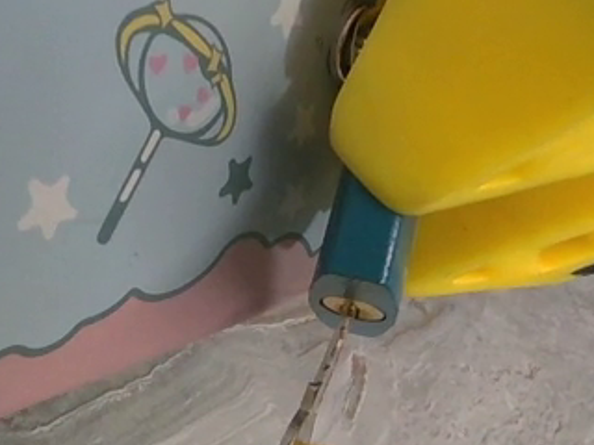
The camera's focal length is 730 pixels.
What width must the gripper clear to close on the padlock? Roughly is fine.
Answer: 0.01 m
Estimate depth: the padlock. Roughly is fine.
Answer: 0.09 m
